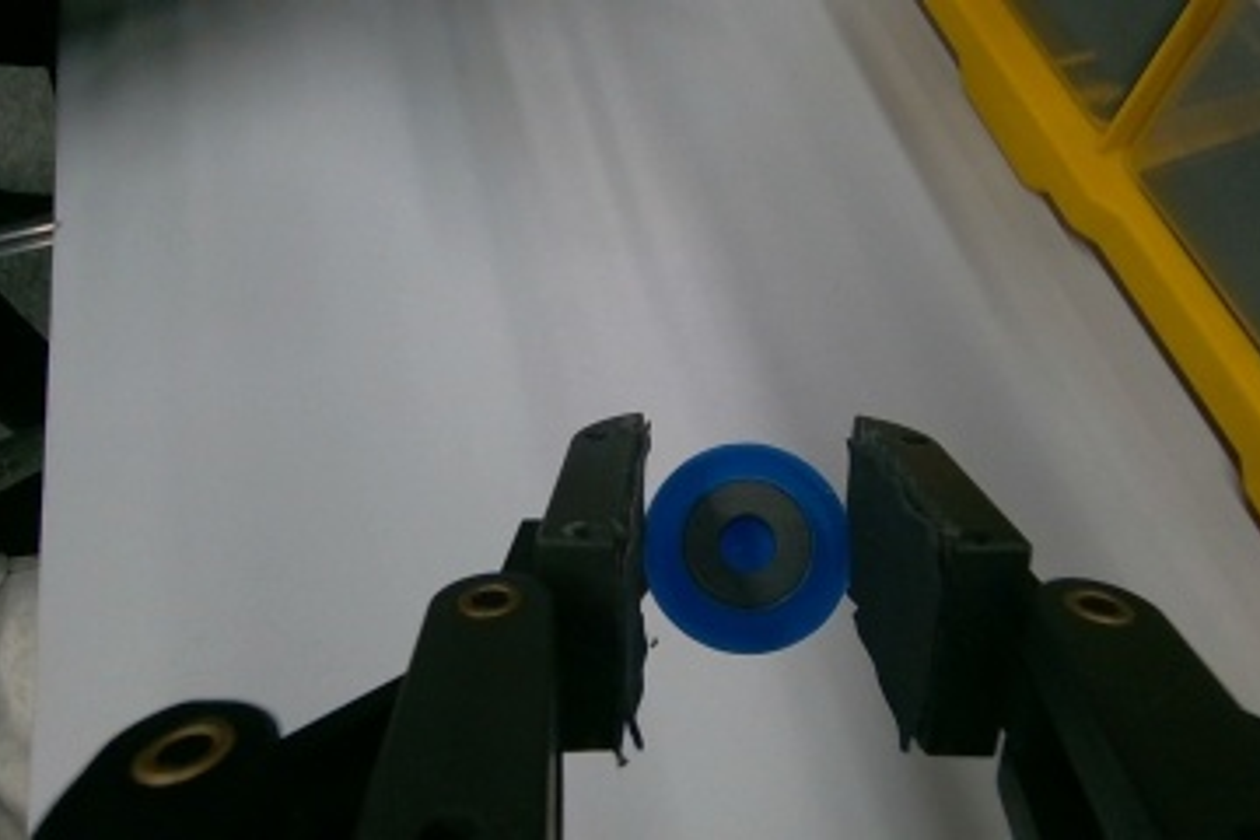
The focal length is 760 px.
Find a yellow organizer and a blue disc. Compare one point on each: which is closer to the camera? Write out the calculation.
Yellow organizer: pixel (1118, 113), depth ≈ 22.3 cm
Blue disc: pixel (747, 519), depth ≈ 8.8 cm
Compare the depths: 8.8 < 22.3
Closer: blue disc
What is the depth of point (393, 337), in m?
0.246
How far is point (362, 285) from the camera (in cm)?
25.5
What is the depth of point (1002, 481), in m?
0.219
